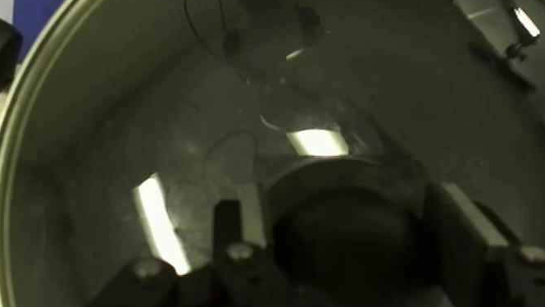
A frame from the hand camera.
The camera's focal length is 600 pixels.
Question: Camera distance of the lid seen at (365, 54)? Answer in cm.
Answer: I'd say 21.5 cm.

Question: Which is at a greater distance from the camera, the point at (474, 174) or the point at (254, 186)?
Answer: The point at (474, 174) is further.

Question: Is the distance from the camera to the point at (125, 295) smaller than the distance from the camera to the point at (143, 239)?
Answer: Yep.

Question: I want to know how far the point at (539, 135) is from the camera. Answer in cm.
Answer: It's about 21.1 cm away.

Question: How far does the lid seen at (365, 54) sit from the point at (474, 174)? Answer in cm.
Answer: Close to 5.6 cm.

Question: Compute the depth of the point at (287, 66) in camera coordinates. Answer in cm.
Answer: The depth is 21.8 cm.

Question: What's the range from the camera to the point at (117, 20)? Answer in cm.
Answer: Estimated at 21.7 cm.

Question: Using depth, how far is the point at (287, 66) from the point at (117, 20)? Answer in cm.
Answer: My estimate is 6.4 cm.

